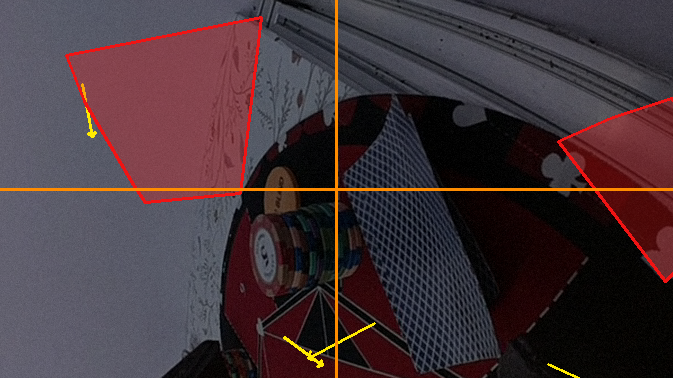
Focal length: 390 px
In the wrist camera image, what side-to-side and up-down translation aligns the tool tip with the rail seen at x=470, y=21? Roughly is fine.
I'd say 6 cm to the right and 7 cm up.
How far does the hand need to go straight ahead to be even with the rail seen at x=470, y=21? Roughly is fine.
15 cm along the approach axis.
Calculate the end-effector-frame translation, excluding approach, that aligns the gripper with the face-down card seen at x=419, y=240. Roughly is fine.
Move 2 cm to the right and 1 cm up to align with the face-down card seen at x=419, y=240.
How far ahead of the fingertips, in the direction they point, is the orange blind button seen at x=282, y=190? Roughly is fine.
About 15 cm, forward only.
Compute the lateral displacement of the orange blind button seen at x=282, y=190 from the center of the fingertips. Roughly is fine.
5 cm to the left to line up with the orange blind button seen at x=282, y=190.
